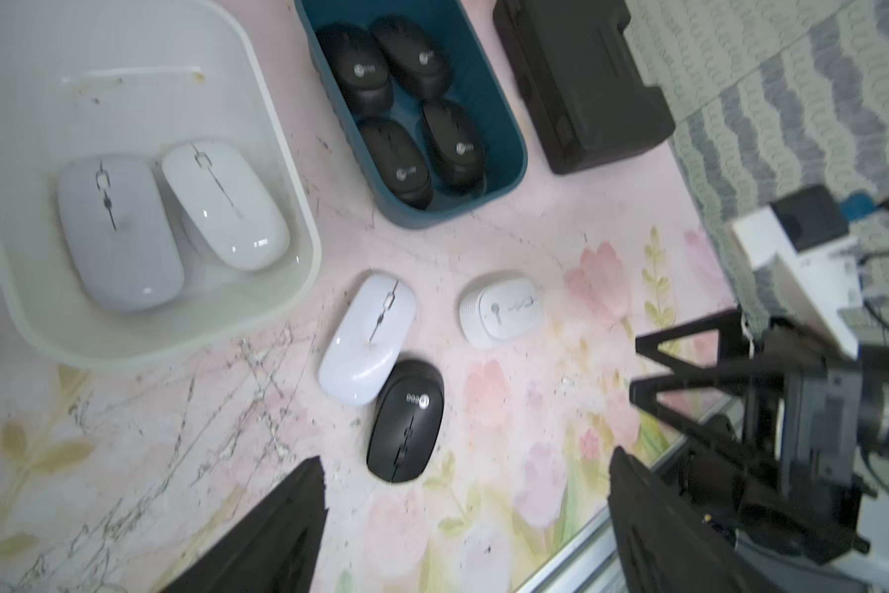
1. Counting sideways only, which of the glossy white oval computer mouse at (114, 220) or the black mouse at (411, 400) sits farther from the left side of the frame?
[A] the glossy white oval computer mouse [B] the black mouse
[B] the black mouse
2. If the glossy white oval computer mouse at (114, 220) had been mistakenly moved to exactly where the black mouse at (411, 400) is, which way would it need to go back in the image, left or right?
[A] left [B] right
[A] left
